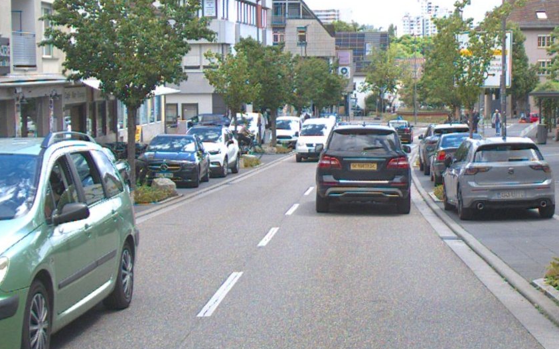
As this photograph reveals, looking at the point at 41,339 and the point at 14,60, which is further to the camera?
the point at 14,60

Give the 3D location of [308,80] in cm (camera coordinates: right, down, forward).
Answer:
(179, -552, 6583)

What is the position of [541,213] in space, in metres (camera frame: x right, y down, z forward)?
(4.87, 0.70, 19.67)

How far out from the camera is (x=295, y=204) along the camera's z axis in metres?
24.0

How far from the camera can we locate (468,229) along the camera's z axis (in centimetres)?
1733

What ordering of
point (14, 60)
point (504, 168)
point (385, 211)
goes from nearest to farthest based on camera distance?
point (504, 168), point (385, 211), point (14, 60)

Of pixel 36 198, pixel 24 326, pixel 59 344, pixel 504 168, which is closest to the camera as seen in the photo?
pixel 24 326

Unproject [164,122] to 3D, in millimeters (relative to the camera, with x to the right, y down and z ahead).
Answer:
(-7470, -3254, 70551)

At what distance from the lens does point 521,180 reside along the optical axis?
18912 millimetres

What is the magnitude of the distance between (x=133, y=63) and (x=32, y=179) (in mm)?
17060

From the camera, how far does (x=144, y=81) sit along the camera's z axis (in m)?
25.8

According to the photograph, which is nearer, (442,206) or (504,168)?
(504,168)

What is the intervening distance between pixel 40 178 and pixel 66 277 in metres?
1.45

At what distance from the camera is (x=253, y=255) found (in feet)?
45.4

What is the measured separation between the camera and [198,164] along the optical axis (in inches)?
1228

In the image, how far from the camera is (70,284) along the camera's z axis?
782cm

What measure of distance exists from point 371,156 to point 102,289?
1236 centimetres

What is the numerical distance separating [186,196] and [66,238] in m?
19.7

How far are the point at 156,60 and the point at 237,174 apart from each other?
13.9 metres

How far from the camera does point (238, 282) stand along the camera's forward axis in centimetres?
1137

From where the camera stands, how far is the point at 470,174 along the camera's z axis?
1907cm

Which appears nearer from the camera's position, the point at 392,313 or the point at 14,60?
the point at 392,313

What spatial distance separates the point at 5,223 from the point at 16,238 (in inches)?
10.4
